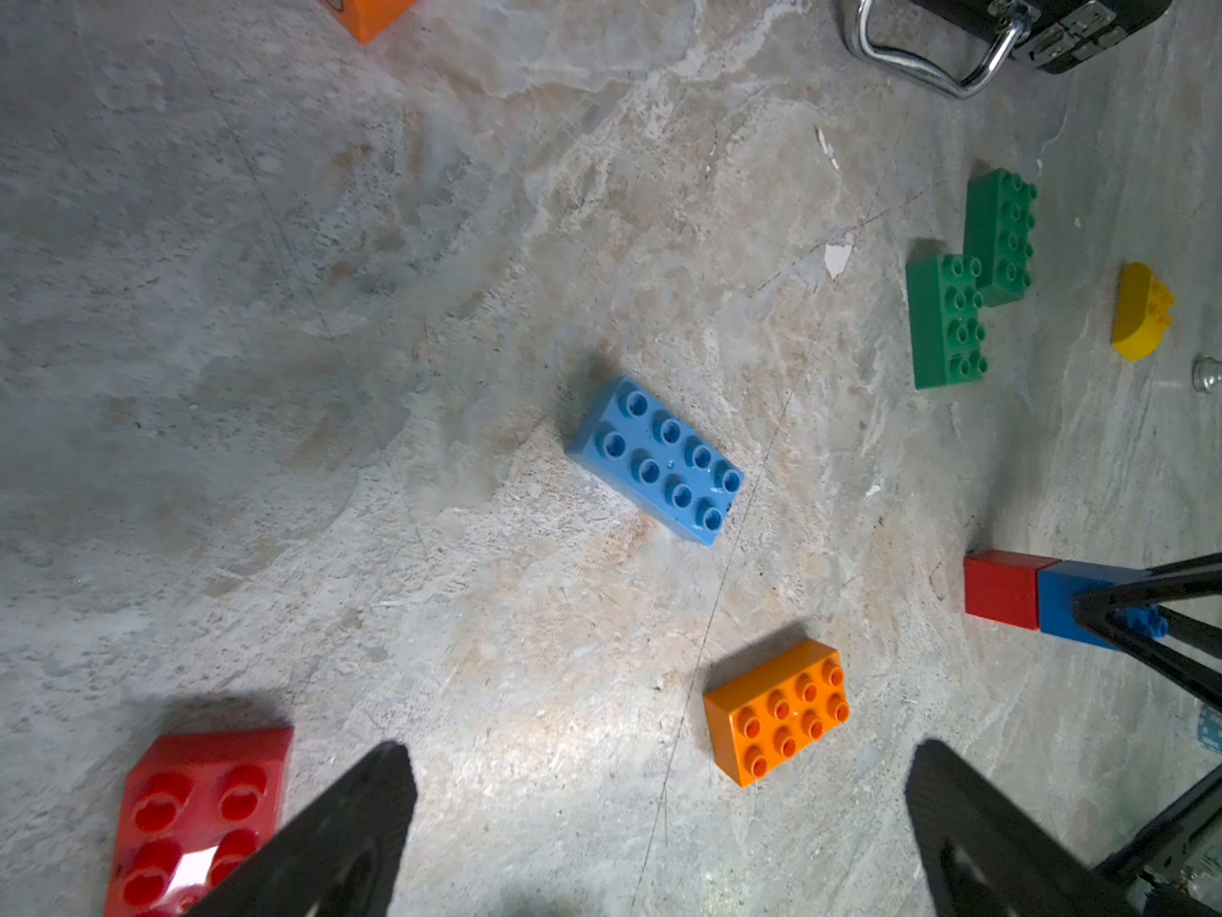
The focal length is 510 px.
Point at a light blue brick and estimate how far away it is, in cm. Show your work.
Position in the image: (635, 444)
Endpoints: (590, 410), (728, 509)
Size in the image = sqrt((728 - 590)^2 + (509 - 410)^2) = 170 px
True size: about 6.5 cm
Distance from the camera = focal length * true size / size in the image = 510 * 6.5 / 170 = 19.5 cm
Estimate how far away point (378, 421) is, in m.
0.164
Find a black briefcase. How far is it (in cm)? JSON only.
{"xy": [1047, 33], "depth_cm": 29.4}
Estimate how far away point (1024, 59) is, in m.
0.318
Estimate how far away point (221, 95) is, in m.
0.144
